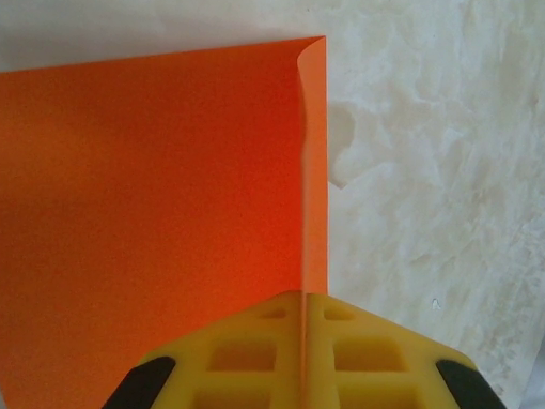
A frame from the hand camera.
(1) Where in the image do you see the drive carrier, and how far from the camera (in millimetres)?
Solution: I can't spot any drive carrier.
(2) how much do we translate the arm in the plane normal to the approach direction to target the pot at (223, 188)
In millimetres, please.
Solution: No pot in view, so I can't say.
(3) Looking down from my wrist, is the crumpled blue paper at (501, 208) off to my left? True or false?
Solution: This photo doesn't show any crumpled blue paper.
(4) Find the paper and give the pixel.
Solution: (149, 222)
